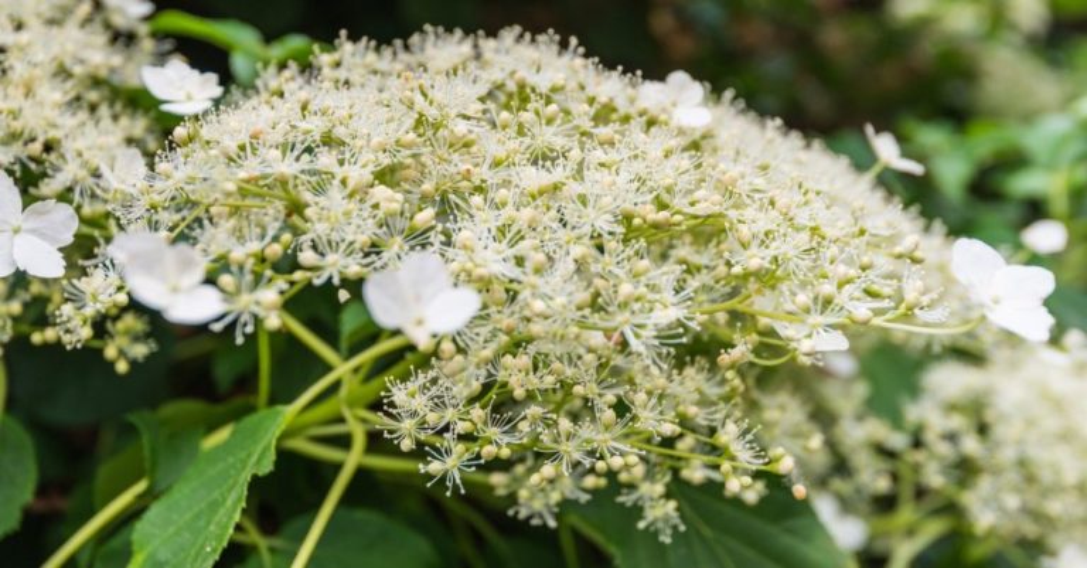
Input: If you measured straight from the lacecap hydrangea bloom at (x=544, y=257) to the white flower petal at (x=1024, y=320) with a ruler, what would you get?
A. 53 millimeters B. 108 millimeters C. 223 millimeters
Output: B
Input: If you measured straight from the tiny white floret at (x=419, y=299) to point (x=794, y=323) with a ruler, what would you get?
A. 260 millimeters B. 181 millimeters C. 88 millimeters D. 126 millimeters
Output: C
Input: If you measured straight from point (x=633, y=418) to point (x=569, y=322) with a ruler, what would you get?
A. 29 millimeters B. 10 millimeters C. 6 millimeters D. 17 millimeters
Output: A
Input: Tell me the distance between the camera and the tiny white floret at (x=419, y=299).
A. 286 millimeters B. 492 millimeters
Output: A
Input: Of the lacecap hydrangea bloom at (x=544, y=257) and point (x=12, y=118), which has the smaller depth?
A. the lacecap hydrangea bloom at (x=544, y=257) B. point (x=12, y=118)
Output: A
